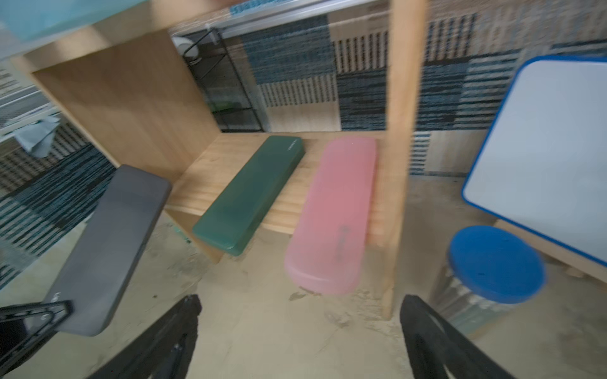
Check whether the floor pink case @ (325, 250) measures more than 20 cm from side to side. Return a boolean. false
I'd like the distance from the camera to the floor pink case @ (325, 250). roughly 21.1 cm
What's the real length of the dark green case @ (230, 220), longest dimension? roughly 19.7 cm
What distance separates the floor pink case @ (325, 250) from the dark green case @ (230, 220)? roughly 12.9 cm
